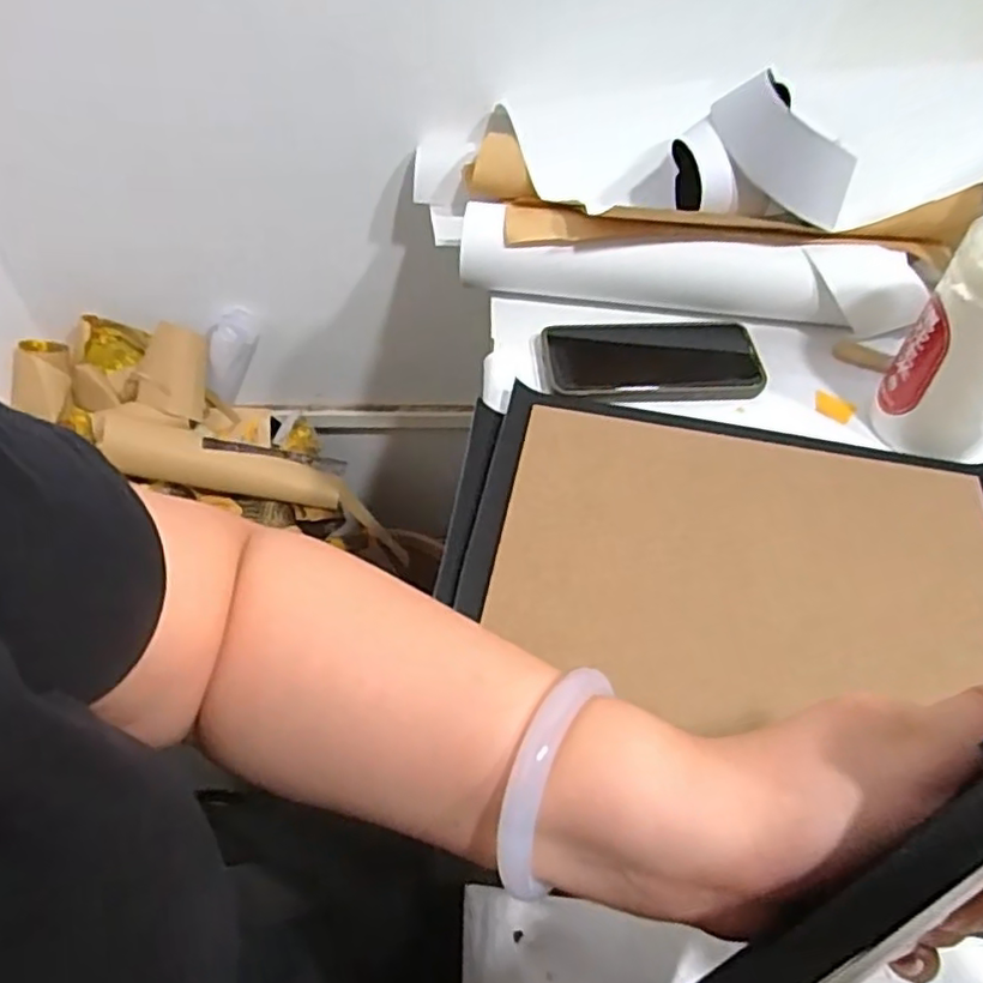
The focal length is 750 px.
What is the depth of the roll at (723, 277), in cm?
58.8
